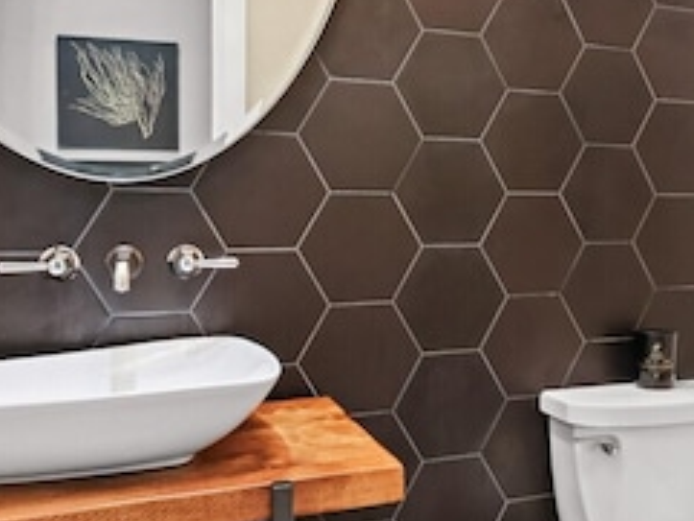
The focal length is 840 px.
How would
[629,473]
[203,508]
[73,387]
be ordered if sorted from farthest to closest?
[629,473] > [73,387] > [203,508]

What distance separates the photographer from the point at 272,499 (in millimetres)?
1096

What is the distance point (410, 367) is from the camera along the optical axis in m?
1.69

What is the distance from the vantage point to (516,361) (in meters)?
1.74

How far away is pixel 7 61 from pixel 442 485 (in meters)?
1.11

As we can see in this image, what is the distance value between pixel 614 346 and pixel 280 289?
2.44ft

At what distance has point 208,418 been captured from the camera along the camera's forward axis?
108 centimetres

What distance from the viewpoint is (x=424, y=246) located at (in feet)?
5.52

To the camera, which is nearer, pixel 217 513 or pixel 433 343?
pixel 217 513

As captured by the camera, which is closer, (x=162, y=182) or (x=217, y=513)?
(x=217, y=513)

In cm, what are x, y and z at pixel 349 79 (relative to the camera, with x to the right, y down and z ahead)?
(2, -35, 164)

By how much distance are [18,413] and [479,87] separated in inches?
42.2

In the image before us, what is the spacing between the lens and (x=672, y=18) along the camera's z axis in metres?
1.80

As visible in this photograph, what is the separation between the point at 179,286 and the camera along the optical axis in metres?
1.58

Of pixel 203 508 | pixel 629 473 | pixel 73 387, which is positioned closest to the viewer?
pixel 203 508

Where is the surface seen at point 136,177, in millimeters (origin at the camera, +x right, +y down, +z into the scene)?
(-353, -147, 1550)

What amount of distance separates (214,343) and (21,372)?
0.29 m

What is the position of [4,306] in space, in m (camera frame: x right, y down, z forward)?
(-0.55, 0.08, 1.52)

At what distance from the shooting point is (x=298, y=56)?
1588 millimetres

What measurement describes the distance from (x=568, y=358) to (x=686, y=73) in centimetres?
71

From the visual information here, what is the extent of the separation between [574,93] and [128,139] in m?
0.90

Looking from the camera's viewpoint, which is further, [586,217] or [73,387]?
[586,217]

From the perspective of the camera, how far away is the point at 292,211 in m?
1.62
